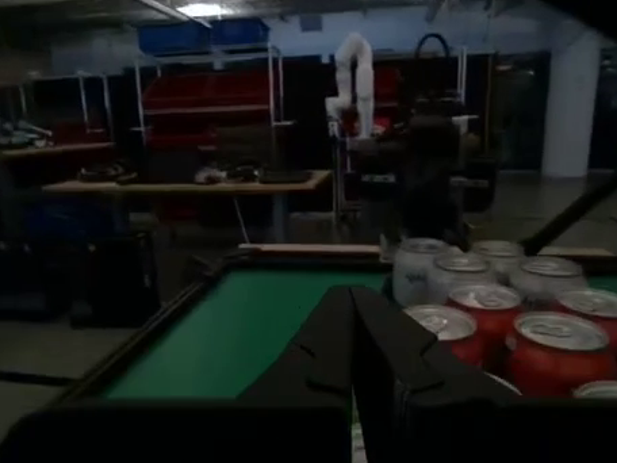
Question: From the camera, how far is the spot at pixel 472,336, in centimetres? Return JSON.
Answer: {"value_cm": 29}

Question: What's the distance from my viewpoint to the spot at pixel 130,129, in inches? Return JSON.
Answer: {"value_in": 167}

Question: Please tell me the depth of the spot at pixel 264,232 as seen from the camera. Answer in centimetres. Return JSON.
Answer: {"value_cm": 312}

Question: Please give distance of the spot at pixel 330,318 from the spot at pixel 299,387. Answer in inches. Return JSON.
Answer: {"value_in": 1}

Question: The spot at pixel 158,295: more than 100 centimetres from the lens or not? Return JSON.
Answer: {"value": true}

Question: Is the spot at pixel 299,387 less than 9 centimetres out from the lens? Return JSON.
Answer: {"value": true}

